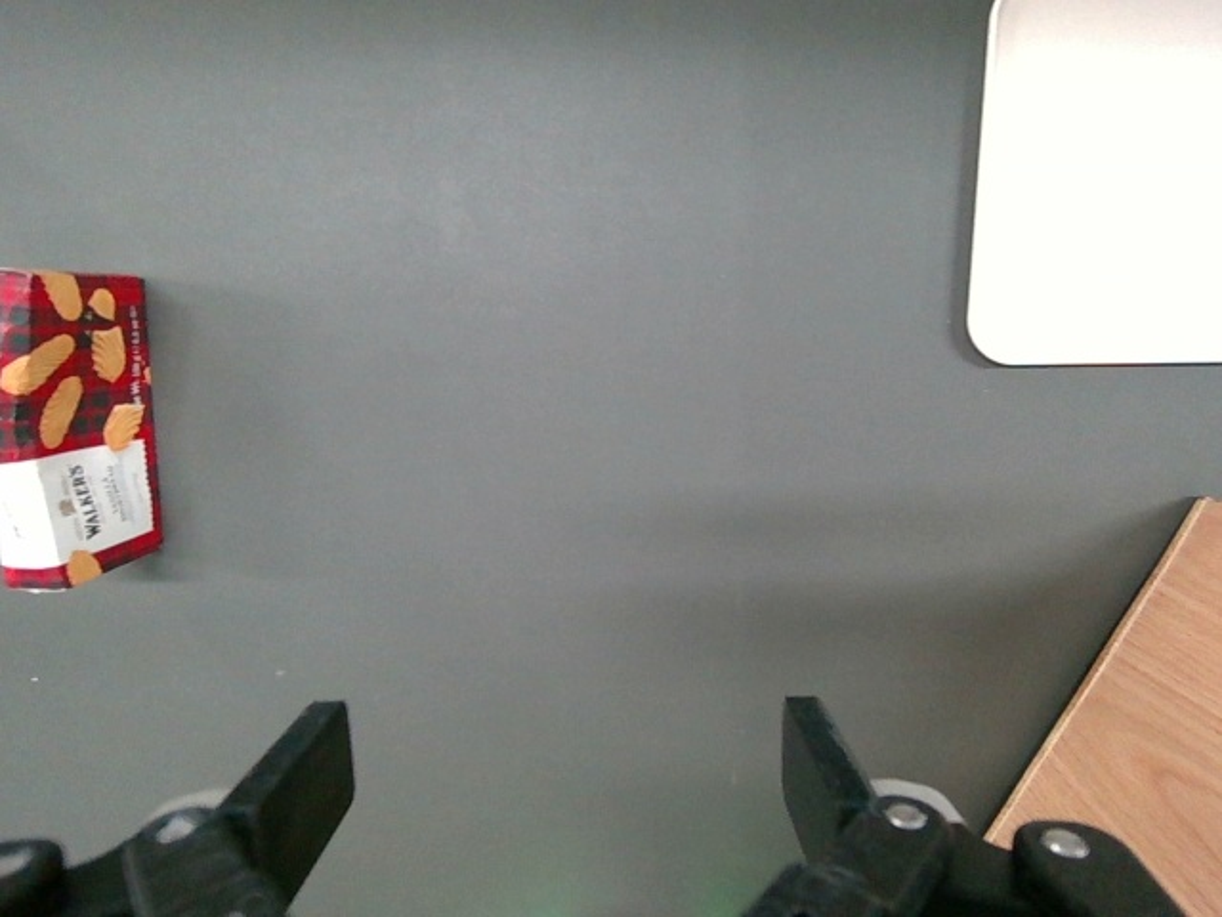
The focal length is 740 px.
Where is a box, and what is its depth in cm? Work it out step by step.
Position in the image: (79, 444)
Opposite edges: (81, 274), (81, 583)
Apparent span = 583 - 274 = 309 px
Real span ≈ 21.1 cm
Depth = focal length · real span / apparent span = 740 · 21.1 / 309 = 50.5 cm
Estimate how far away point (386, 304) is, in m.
0.550
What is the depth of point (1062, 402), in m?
0.552
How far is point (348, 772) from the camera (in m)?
0.147
